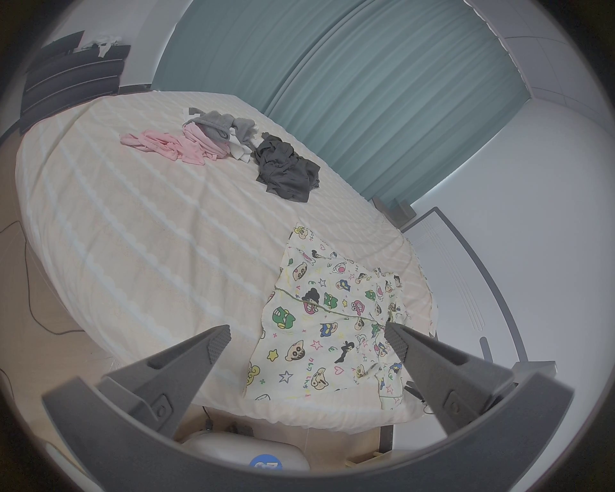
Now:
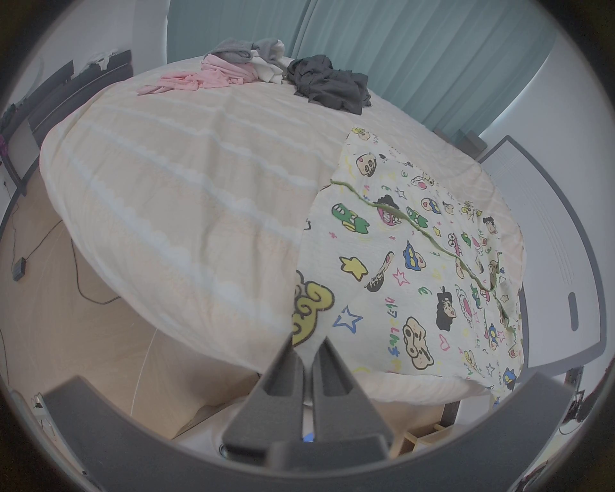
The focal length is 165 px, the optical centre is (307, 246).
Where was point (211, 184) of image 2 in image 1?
[193, 292]
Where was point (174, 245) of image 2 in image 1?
[175, 337]
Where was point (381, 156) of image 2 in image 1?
[313, 251]
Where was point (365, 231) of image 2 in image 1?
[291, 325]
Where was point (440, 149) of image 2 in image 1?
[371, 223]
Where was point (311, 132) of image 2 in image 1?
[263, 235]
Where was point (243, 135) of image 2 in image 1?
[213, 240]
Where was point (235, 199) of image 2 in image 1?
[211, 305]
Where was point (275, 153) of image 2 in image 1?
[235, 261]
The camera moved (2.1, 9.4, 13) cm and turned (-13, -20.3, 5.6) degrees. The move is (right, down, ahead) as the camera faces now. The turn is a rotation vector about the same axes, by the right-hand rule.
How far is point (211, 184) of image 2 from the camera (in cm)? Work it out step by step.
Same point in image 1: (193, 292)
Lens distortion: too large to triangulate
Depth by eye ~ 15.8 cm
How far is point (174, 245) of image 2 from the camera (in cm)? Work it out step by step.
Same point in image 1: (175, 337)
Lens distortion: too large to triangulate
Depth by eye ~ 12.3 cm
